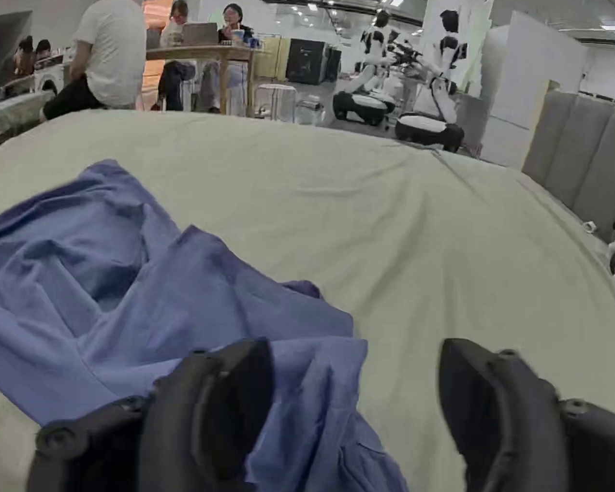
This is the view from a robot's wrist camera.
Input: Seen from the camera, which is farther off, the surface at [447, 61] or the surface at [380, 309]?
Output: surface at [447, 61]
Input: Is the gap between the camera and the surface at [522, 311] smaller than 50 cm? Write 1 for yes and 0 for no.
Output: 1
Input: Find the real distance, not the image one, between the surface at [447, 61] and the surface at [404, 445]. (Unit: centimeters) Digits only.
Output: 282.8
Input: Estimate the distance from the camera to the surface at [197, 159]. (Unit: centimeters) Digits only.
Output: 51.2
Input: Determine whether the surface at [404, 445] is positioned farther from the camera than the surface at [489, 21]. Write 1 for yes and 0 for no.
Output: 0
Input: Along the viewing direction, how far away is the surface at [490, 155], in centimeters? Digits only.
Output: 236.4
